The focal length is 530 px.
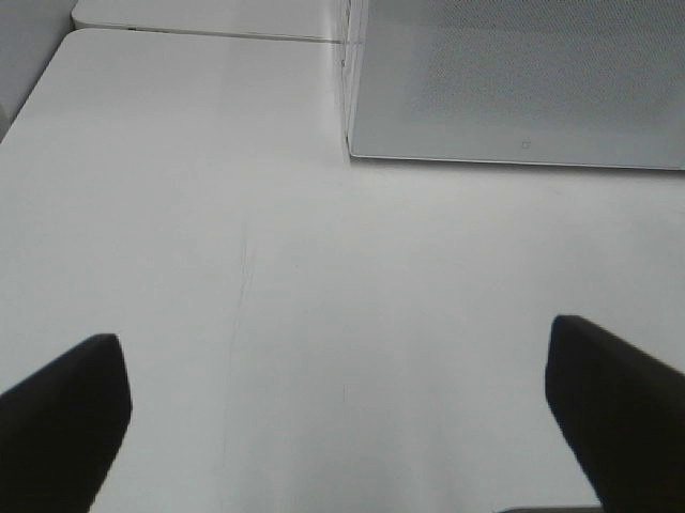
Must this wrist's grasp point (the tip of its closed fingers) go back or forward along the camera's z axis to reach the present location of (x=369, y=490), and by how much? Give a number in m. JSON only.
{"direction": "forward", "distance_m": 0.221}

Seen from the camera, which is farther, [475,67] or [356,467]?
[475,67]

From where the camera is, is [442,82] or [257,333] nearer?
[257,333]

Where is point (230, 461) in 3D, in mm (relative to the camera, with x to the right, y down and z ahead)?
(-72, 149, 348)

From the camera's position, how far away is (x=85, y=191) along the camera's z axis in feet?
1.638

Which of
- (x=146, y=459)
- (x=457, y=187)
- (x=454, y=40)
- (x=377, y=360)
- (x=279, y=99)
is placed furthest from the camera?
(x=279, y=99)

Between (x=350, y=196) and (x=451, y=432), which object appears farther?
(x=350, y=196)

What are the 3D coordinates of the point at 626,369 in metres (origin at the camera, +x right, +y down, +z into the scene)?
(0.050, 0.024, 0.093)

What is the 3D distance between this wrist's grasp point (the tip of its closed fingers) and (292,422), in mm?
268

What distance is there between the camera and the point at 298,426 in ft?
1.200

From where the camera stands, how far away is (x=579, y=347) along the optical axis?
0.351ft

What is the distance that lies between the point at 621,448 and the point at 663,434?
14 mm

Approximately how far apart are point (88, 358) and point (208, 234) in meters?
0.378

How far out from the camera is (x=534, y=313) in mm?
443

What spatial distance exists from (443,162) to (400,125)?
3.19 inches

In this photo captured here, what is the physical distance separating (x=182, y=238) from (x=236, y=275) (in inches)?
2.52

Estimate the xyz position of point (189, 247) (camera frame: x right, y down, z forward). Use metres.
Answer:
(-0.132, 0.012, 0.464)

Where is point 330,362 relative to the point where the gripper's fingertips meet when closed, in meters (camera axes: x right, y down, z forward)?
(-0.008, 0.067, 0.279)

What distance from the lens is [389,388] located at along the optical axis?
1.278 ft

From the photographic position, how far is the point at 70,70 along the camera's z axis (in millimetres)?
630

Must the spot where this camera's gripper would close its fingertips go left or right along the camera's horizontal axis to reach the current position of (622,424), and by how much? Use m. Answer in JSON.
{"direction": "right", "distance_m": 0.050}

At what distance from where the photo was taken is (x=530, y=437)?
0.373 metres

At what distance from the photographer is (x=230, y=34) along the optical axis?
0.710 m

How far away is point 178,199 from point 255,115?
150 millimetres

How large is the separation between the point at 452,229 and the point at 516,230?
0.062 metres

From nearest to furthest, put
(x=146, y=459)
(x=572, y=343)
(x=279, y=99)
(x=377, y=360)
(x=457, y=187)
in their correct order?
(x=572, y=343)
(x=146, y=459)
(x=377, y=360)
(x=457, y=187)
(x=279, y=99)

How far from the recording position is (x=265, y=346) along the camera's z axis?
0.405m
